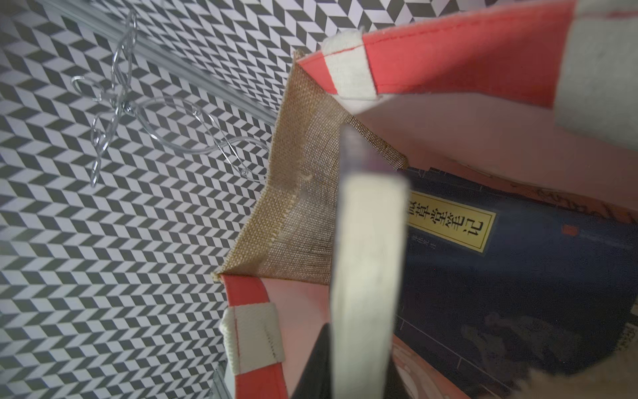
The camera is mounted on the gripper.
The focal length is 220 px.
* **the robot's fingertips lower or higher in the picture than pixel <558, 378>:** Higher.
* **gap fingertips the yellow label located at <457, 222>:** 146 millimeters.
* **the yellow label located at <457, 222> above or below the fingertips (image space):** Above.
